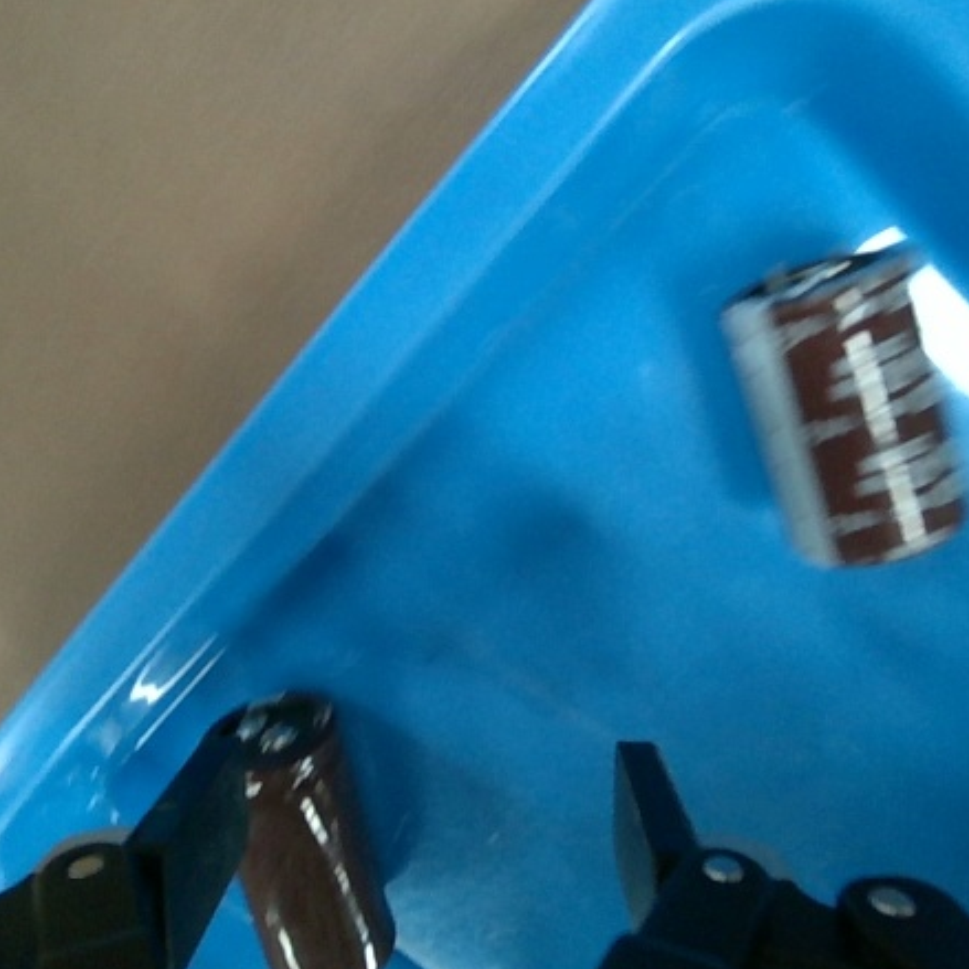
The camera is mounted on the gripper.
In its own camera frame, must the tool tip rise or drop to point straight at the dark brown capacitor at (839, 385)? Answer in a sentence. That's a move up.
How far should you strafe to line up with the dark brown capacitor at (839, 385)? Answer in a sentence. It comes to 6.5 cm right.
